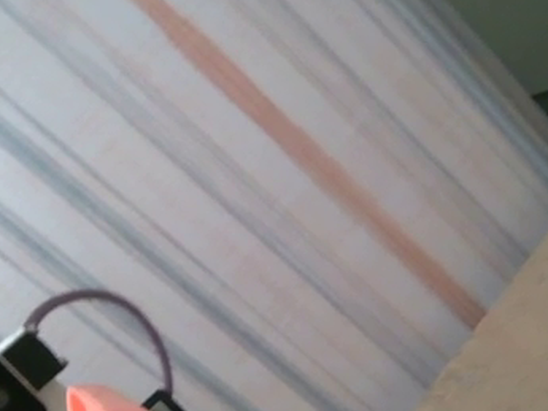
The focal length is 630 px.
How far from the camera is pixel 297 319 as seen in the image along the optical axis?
0.799 m

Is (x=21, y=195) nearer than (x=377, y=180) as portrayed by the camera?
Yes

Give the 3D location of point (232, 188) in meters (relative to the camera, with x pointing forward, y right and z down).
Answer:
(0.790, -0.050, -0.020)

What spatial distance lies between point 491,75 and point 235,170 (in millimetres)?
367

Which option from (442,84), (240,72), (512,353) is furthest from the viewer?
(442,84)

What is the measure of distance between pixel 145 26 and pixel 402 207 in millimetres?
393

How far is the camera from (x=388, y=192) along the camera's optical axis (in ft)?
2.736

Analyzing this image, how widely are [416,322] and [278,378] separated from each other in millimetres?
204

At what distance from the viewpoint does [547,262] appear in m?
0.758

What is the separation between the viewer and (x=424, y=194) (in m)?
0.845

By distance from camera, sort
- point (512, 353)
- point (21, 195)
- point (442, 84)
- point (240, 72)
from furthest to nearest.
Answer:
1. point (442, 84)
2. point (240, 72)
3. point (21, 195)
4. point (512, 353)

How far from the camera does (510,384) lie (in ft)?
2.102

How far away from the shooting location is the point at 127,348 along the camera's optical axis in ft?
2.468

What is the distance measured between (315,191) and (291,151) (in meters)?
0.059

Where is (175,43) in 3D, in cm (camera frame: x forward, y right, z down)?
(78.1, -11.6, -19.2)

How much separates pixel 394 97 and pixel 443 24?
0.369 feet

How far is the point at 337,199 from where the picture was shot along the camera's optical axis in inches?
32.23

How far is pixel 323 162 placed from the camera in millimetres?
816

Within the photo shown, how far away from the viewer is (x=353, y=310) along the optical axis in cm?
81.5

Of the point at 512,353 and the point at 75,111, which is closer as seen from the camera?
the point at 512,353

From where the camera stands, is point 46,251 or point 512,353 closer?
point 512,353

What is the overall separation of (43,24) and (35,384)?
58.5 cm

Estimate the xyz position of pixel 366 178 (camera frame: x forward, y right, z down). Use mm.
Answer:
(828, 123, -35)
